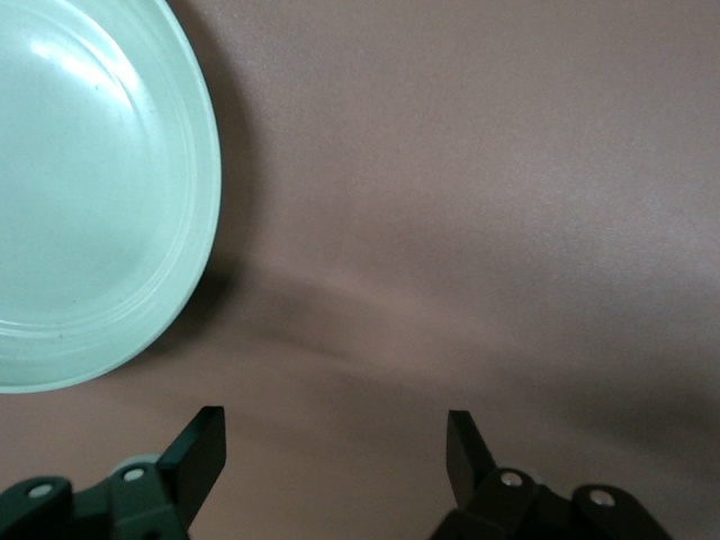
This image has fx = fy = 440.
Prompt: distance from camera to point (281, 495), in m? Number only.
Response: 0.238

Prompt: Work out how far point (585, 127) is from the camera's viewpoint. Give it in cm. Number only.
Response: 19.0

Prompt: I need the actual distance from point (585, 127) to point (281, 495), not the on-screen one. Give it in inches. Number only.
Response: 9.4

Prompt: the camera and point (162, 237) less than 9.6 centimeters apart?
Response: no

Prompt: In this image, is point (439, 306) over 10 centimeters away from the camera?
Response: yes

